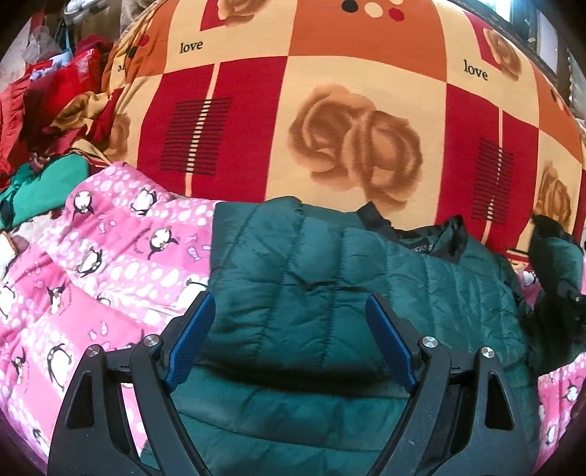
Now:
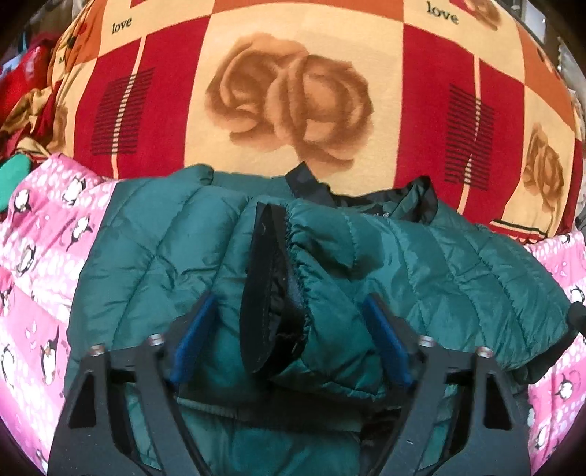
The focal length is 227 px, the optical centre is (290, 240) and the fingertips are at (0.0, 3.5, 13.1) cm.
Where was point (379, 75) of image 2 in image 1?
[428, 131]
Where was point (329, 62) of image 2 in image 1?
[391, 118]
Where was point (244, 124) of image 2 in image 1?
[323, 165]
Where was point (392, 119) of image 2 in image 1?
[435, 168]
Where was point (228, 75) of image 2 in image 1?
[309, 120]
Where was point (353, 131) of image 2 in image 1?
[407, 179]
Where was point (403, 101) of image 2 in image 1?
[444, 154]
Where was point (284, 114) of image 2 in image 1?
[355, 161]
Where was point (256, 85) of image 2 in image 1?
[334, 133]
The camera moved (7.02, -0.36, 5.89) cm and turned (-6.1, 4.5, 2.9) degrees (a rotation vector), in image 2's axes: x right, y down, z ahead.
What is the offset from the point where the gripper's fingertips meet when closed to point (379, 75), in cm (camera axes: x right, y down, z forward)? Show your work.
Match in image 1: (428, 131)
Lens distortion: too large to triangulate
Depth by eye ≈ 20.2 cm
Right of the camera ≈ 10.7 cm
Down from the camera ≈ -19.7 cm
From the fingertips = (right, down, depth) - fingertips = (10.7, -19.7, 20.2) - (0.0, 3.5, 13.1) = (10.7, -23.2, 7.1) cm
Would the fingertips close on that exact spot? no
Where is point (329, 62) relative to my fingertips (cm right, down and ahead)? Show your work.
Match in image 1: (391, 118)
Lens distortion: too large to triangulate
Depth by eye ≈ 20.1 cm
Right of the camera ≈ 4.5 cm
Down from the camera ≈ -20.8 cm
From the fingertips = (right, down, depth) - fingertips = (4.5, -20.8, 20.1) - (0.0, 3.5, 13.1) = (4.5, -24.3, 7.0) cm
Would the fingertips close on that exact spot? no
